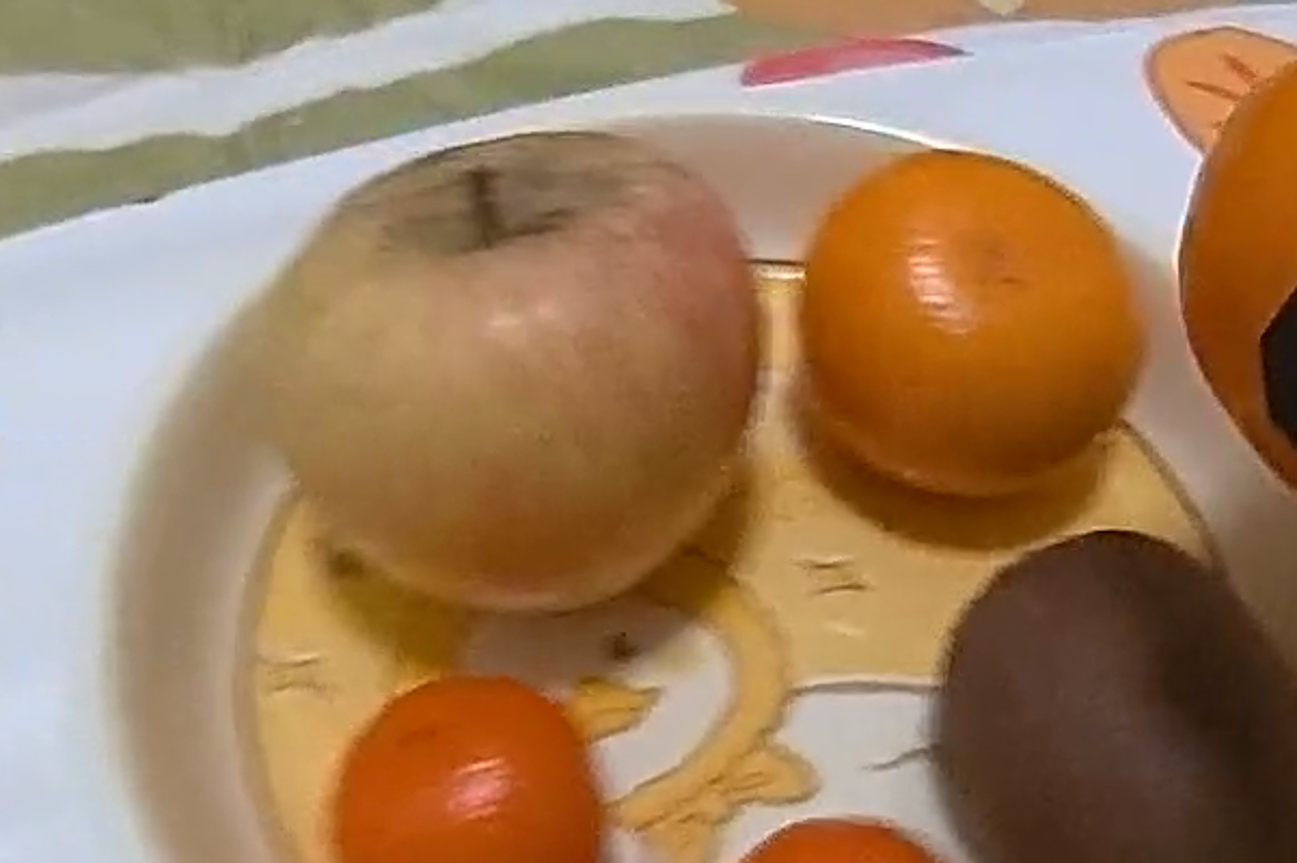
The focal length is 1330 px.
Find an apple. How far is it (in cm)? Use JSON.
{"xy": [516, 361], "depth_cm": 16.2}
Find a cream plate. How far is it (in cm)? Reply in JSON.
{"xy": [171, 641], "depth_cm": 18.9}
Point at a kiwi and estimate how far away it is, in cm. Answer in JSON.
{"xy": [1142, 749], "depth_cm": 15.6}
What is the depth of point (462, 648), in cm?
20.6
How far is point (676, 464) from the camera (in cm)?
17.3
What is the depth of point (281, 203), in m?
0.28
